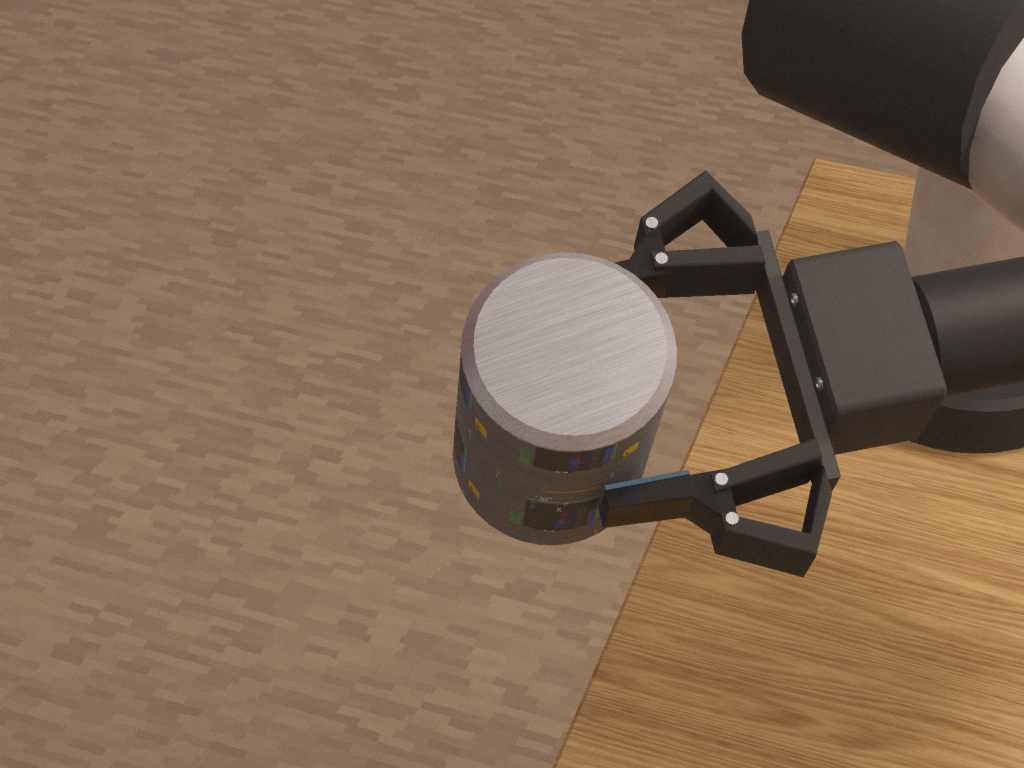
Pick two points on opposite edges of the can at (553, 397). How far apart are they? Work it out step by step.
True size ~ 7.0 cm
Endpoints: (459, 374), (658, 423)
Apparent size = sqrt((658 - 459)**2 + (423 - 374)**2) = 205 px
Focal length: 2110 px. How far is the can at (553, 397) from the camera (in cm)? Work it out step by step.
Distance = focal length * true size / apparent size = 2110 * 7.0 / 205 = 72.0 cm
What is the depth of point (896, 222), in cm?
117.5
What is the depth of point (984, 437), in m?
1.019
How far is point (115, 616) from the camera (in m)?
2.114
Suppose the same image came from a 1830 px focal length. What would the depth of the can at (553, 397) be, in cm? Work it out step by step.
Distance = focal length * true size / apparent size = 1830 * 7.0 / 205 = 62.5 cm
